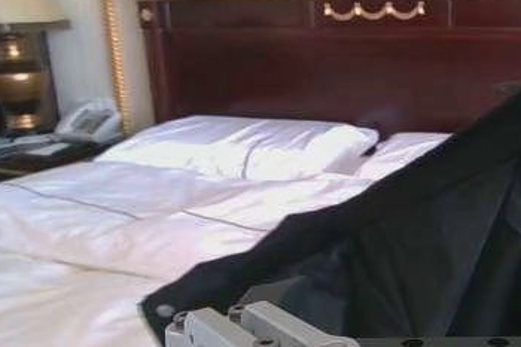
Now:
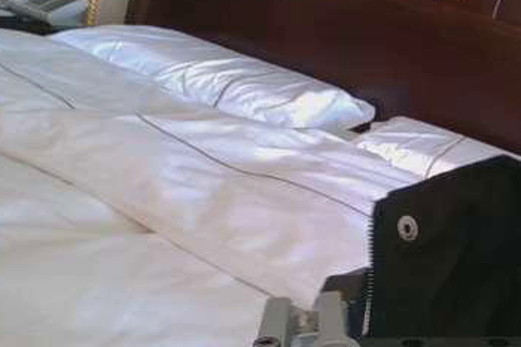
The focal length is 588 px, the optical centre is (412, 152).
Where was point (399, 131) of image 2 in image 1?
[397, 149]
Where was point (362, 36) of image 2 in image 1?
[348, 73]
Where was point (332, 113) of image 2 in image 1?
[342, 148]
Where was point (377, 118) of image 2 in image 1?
[380, 139]
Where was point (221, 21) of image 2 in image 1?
[230, 96]
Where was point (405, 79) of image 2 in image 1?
[394, 99]
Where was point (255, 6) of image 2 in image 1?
[254, 75]
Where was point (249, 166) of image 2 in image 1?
[273, 224]
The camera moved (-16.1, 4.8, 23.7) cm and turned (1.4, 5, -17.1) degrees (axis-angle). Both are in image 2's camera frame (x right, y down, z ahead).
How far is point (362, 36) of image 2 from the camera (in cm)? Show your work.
In image 1: (348, 73)
Lens distortion: small
With the camera's turn undone = (348, 73) rotated by (-1.4, -5, 17.1) degrees = (321, 63)
Disparity in x = 321 - 362 = -41 px
Pixels from centre = 321 - 412 = -91 px
Depth = (focal length · move right - pixels from centre · move ahead) / disparity = (588 · (-16.1) - (-91) · 23.7) / (-41) = (-9466.8 - (-2156.7)) / (-41) = -7310.1 / (-41) = 178.3 cm
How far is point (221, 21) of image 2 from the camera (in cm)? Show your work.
In image 1: (230, 96)
Lens distortion: small
With the camera's turn undone = (230, 96) rotated by (-1.4, -5, 17.1) degrees = (197, 49)
Disparity in y = 49 - 21 = 28 px
Pixels from centre = 49 - 152 = -103 px
Depth = (focal length · move down - pixels from centre · move ahead) / disparity = (588 · 4.8 - (-103) · 23.7) / 28 = (2822.4 - (-2441.1)) / 28 = 5263.5 / 28 = 188.0 cm
